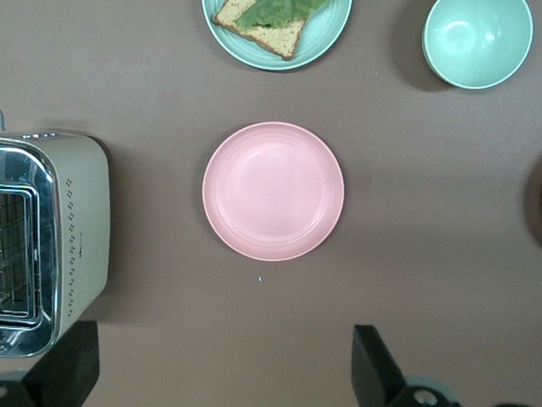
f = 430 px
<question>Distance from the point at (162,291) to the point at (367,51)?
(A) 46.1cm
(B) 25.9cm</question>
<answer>(A)</answer>
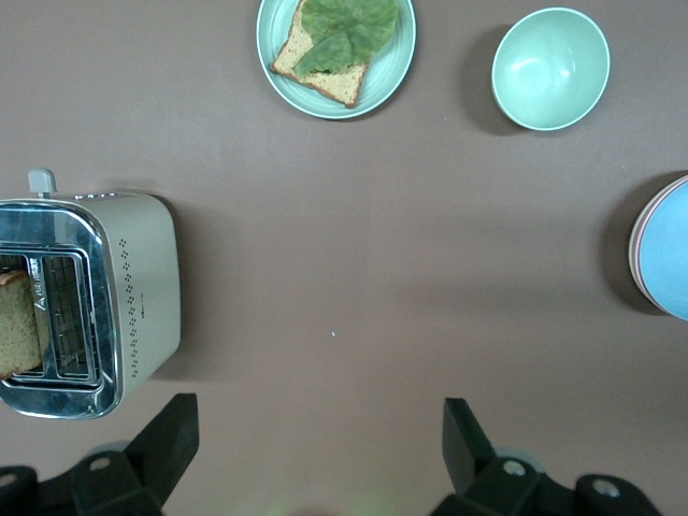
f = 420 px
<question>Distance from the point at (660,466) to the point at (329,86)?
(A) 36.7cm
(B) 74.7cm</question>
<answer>(B)</answer>
